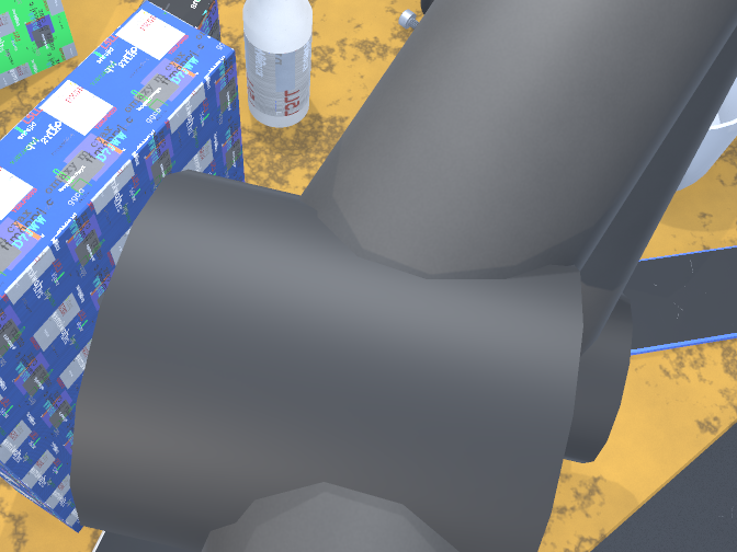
Is the phone at (709, 297) more than 16 inches from where the picture was taken? Write 1 for yes and 0 for no. Answer: 1
depth from camera for the box at (55, 243) Answer: 14.4 inches
Would you say pixel (81, 72) is behind pixel (165, 525), depth-wise, from the camera's view? Write 1 for yes and 0 for no. Answer: 1
How far into the scene is pixel (304, 0), counting from the camera? Answer: 25.3 inches
How far is pixel (416, 9) from where the picture was taken? Answer: 31.8 inches
Say which is more distant from the camera: pixel (292, 383) or pixel (264, 92). Answer: pixel (264, 92)
